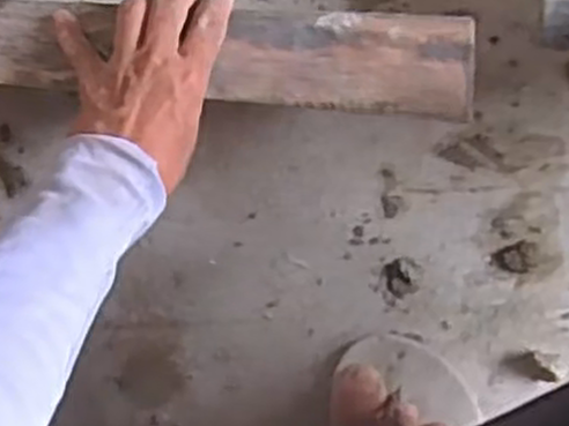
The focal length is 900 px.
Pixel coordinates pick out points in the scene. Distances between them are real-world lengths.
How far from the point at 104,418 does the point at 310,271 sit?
178mm

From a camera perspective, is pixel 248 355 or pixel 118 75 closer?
pixel 118 75

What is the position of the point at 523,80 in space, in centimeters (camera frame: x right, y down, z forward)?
(15.5, -9.2, 64.7)

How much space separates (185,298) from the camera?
64.1 cm

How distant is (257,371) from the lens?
648 mm

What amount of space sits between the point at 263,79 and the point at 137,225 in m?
0.129

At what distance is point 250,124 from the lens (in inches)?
24.82

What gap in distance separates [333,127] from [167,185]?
0.570 ft

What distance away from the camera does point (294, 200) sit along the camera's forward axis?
0.641 m

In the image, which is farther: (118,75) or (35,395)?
(118,75)

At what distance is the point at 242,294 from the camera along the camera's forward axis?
0.644 metres

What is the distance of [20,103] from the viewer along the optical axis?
617 mm

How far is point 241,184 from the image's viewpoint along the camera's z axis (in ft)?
2.089

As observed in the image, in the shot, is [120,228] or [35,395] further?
[120,228]

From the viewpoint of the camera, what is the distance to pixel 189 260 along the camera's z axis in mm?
639

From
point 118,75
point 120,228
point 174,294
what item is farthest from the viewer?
point 174,294

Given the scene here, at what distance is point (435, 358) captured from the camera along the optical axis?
64.8 cm

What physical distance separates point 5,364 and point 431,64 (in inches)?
12.09

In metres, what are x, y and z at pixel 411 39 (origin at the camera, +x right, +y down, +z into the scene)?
(0.072, -0.102, 0.546)

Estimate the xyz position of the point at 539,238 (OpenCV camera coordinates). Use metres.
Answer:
(0.162, 0.014, 0.653)

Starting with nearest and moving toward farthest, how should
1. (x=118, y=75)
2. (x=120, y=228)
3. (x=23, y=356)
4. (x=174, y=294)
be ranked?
1. (x=23, y=356)
2. (x=120, y=228)
3. (x=118, y=75)
4. (x=174, y=294)

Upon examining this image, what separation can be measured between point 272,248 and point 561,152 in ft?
0.651

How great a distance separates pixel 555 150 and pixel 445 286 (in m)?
0.115
